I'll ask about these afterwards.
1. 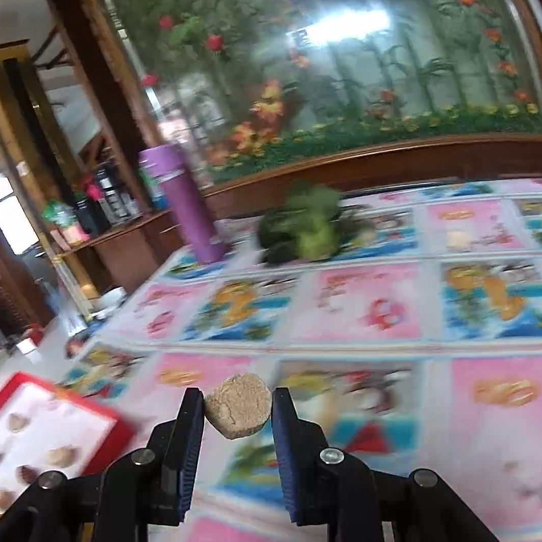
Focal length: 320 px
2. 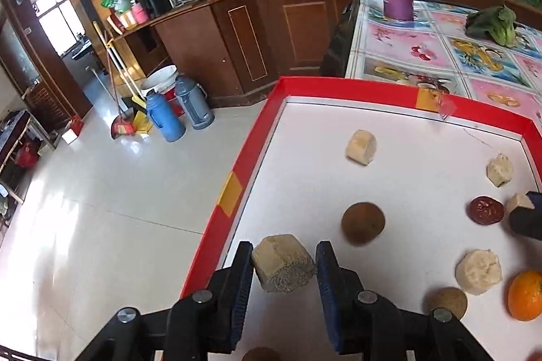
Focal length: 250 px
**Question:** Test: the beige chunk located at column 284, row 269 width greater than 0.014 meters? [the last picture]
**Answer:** yes

